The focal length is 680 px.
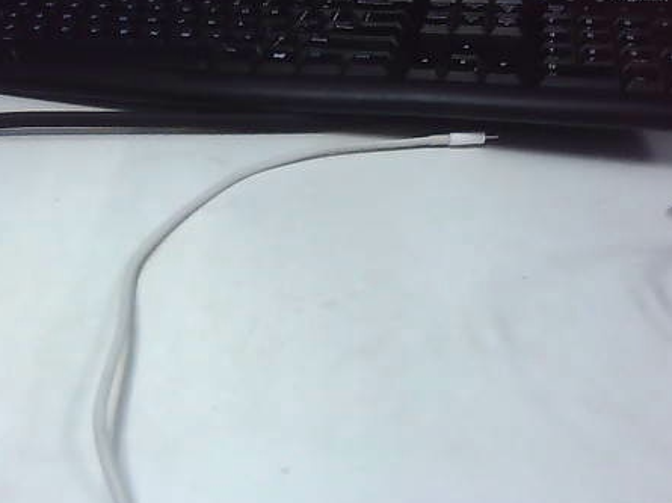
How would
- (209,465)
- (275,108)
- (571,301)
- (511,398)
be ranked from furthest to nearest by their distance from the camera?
(275,108)
(571,301)
(511,398)
(209,465)

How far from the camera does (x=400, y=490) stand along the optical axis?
0.184 m

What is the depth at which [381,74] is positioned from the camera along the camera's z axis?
35.3 cm

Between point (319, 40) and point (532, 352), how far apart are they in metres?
0.228

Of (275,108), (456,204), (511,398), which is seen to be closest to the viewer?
(511,398)

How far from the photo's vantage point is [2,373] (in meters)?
0.211

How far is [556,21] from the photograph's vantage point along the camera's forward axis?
1.288ft

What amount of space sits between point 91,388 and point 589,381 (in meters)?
0.157

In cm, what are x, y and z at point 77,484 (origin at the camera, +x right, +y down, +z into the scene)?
(-7.0, 6.3, 17.9)

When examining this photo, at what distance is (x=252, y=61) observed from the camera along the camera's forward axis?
370 mm

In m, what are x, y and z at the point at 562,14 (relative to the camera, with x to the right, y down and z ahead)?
(0.126, -0.132, 0.401)

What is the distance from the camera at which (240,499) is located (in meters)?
0.178

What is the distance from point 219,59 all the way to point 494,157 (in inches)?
6.07

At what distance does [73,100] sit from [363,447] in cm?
27.8

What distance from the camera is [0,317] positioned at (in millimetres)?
233

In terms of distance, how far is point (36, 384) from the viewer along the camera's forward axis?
0.682ft

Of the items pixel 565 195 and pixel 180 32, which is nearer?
pixel 565 195

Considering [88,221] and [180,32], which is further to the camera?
[180,32]

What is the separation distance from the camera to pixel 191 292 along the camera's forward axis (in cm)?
25.0

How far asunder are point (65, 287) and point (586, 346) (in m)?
0.185

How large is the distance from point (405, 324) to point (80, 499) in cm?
11.9

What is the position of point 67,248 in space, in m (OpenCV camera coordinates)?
(-0.108, -0.001, 0.269)
